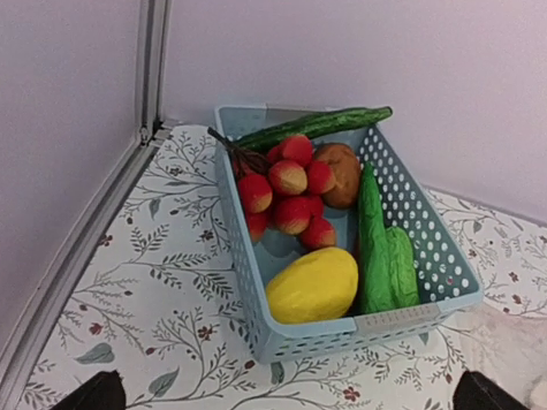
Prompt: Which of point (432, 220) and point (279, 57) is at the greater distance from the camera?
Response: Point (279, 57) is more distant.

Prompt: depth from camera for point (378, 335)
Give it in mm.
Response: The camera is 328 mm from point (378, 335).

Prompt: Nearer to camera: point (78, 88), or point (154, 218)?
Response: Point (78, 88) is in front.

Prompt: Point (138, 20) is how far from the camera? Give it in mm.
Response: Roughly 441 mm from the viewpoint.

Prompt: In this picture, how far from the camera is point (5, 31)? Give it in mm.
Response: Roughly 218 mm from the viewpoint.

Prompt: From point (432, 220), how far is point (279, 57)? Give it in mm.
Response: I'd say 282 mm.

